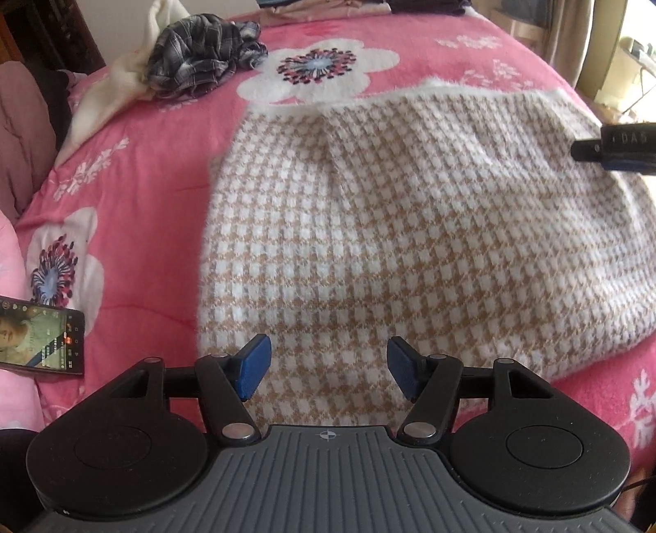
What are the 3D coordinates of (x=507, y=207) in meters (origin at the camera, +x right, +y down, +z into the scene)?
(0.125, -0.048, 0.188)

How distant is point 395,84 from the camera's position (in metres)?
0.34

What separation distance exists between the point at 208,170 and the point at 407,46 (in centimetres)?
38.5

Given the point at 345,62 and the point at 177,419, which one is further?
the point at 345,62

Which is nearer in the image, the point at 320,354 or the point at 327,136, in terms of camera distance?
the point at 320,354

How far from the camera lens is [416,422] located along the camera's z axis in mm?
65

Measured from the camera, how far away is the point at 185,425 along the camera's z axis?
0.06m

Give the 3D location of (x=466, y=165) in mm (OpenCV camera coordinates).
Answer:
(101, -81, 202)

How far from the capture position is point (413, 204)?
196 mm

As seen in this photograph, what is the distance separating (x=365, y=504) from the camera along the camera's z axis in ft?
0.14

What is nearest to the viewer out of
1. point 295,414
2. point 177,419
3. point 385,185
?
point 177,419

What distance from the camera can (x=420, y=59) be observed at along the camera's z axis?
371 millimetres

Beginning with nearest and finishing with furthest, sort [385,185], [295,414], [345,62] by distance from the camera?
[295,414] < [385,185] < [345,62]

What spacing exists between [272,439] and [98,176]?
433mm

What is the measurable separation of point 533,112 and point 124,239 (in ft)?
1.38

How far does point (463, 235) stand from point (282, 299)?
0.391 ft

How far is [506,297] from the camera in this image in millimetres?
166

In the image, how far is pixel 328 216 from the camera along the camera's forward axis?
0.692ft

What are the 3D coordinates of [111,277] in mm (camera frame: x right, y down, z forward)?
(-210, 2, 245)

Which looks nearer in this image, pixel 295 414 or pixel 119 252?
pixel 295 414

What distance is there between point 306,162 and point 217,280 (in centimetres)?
12.0

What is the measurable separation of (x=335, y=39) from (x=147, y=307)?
52.1 centimetres

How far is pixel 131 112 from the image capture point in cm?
37.8
